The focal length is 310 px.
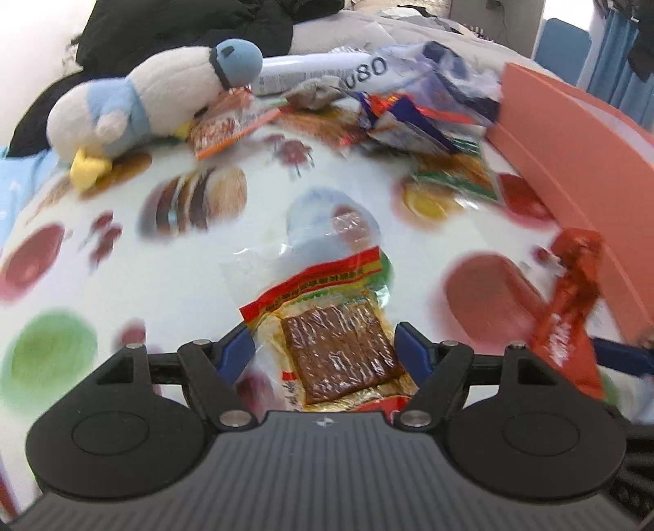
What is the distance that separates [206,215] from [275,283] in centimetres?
9.2

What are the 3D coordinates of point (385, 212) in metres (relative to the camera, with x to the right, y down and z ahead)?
(0.048, -0.036, 0.242)

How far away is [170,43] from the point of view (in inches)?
15.00

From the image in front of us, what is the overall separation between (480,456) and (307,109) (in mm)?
399

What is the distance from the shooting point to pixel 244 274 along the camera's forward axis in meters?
0.194

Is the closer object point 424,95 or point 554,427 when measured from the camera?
point 554,427

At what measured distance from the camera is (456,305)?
0.184 metres

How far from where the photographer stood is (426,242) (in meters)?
0.222

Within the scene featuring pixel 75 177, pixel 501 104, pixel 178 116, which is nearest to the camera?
pixel 75 177

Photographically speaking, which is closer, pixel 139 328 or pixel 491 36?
pixel 139 328

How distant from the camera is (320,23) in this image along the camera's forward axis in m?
0.497

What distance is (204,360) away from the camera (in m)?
0.083

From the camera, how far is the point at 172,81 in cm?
24.8

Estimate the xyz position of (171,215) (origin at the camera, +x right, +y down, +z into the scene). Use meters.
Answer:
(-0.130, -0.034, 0.232)

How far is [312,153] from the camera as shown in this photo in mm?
295

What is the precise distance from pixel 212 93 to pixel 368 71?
222 mm

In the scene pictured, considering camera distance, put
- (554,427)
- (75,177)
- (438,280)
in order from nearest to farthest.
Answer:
(554,427) → (438,280) → (75,177)

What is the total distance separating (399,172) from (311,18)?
1.625 feet

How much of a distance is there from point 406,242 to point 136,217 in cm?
22.6

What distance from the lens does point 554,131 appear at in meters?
0.234

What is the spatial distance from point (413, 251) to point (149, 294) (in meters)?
0.185

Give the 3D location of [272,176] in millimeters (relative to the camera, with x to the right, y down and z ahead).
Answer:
(-50, -72, 269)

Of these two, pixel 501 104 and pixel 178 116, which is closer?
pixel 178 116
